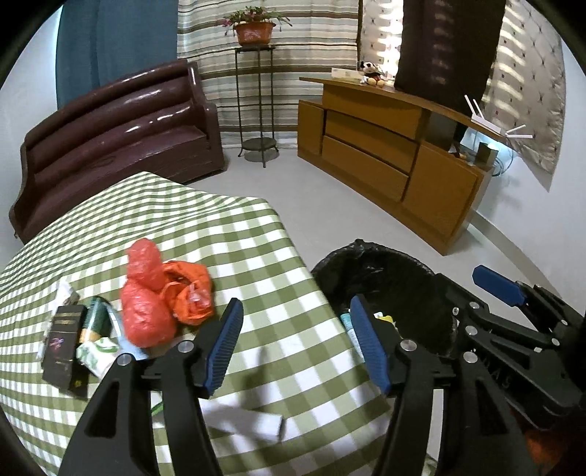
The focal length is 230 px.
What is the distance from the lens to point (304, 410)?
0.118 metres

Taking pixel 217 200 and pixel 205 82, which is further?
pixel 205 82

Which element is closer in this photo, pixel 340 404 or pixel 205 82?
pixel 340 404

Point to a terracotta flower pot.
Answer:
[254, 32]

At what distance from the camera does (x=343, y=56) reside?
1.338m

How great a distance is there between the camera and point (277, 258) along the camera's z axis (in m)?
0.212

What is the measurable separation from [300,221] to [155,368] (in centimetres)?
114.6

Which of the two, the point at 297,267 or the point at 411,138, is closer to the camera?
the point at 297,267

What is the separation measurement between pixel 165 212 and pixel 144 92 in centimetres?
188.8

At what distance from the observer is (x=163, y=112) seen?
139.1 cm

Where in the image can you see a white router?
(488, 124)

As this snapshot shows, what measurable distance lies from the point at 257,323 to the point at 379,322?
0.102m

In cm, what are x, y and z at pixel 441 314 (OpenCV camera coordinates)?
(21.0, 9.9, 26.4)

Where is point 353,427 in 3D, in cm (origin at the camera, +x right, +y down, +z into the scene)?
(3.8, 11.9, 10.8)

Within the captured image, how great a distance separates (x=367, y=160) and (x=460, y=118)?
0.622 m

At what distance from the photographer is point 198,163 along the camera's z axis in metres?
1.427

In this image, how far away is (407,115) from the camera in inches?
31.90

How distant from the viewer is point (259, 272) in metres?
0.199

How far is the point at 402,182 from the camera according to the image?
3.446ft

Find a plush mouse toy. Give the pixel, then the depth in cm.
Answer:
(372, 71), 108.8 cm
